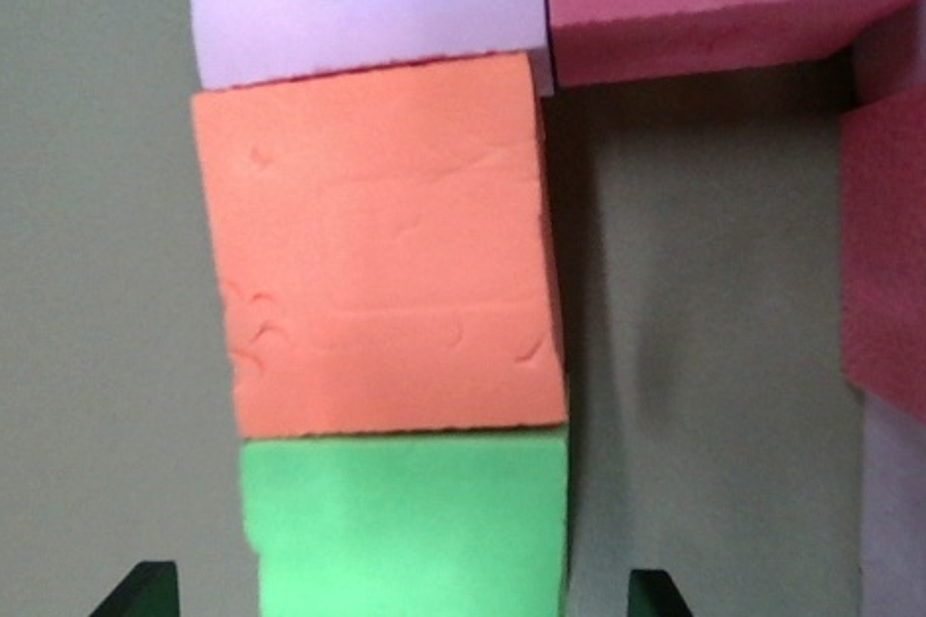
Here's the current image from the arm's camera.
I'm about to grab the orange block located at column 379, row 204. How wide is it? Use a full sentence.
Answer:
The width across the orange block located at column 379, row 204 works out to 2.3in.
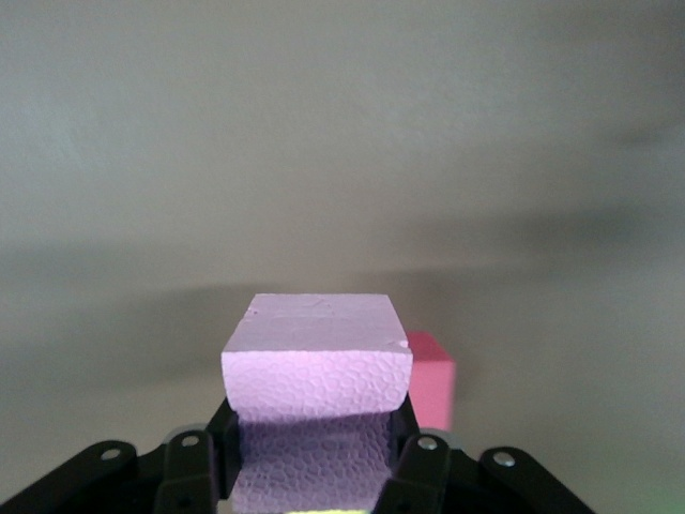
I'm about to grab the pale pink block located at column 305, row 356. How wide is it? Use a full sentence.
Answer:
The width across the pale pink block located at column 305, row 356 works out to 2.4in.
